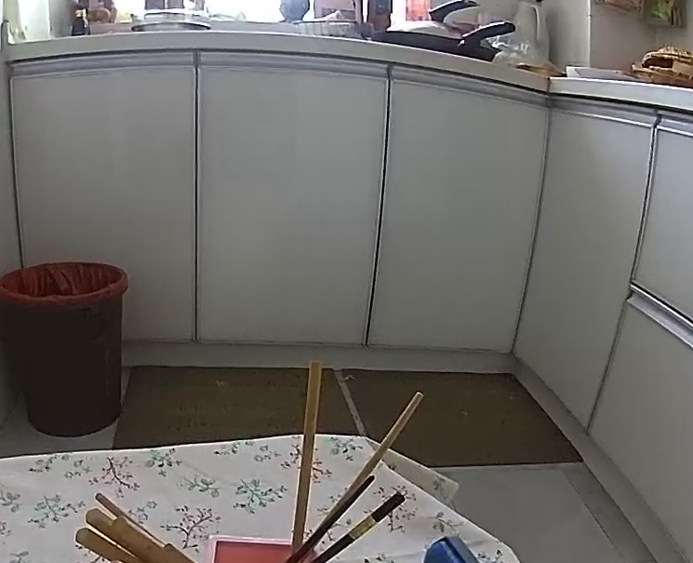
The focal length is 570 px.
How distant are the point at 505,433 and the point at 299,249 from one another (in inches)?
24.31

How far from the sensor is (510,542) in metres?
0.895

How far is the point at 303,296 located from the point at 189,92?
1.701ft

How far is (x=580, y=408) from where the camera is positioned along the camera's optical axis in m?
1.149

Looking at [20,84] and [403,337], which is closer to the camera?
[20,84]

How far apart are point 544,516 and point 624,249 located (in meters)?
0.523

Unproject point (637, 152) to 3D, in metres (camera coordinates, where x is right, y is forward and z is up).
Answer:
(0.572, 0.987, 0.264)

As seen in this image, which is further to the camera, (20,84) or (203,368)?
(203,368)

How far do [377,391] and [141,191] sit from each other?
2.305ft

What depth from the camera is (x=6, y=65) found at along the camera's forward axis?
39.47 inches

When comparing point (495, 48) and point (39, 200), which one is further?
point (495, 48)

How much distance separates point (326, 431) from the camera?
1.158 meters

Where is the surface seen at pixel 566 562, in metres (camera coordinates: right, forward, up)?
(0.408, 0.857, -0.448)

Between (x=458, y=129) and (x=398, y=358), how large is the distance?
0.572m

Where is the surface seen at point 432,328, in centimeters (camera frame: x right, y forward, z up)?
(21.3, 141.1, -11.1)

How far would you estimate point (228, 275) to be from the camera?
49.62 inches

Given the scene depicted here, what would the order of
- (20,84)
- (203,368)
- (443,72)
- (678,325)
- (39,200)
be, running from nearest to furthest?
(678,325)
(20,84)
(39,200)
(443,72)
(203,368)

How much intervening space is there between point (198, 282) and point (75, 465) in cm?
75.1

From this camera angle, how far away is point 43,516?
1.490 ft

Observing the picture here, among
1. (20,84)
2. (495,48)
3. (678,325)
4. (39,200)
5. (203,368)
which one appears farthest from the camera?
(495,48)

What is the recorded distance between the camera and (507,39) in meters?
1.557

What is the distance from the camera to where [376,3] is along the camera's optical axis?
1.635 m

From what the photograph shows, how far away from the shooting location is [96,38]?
3.357ft
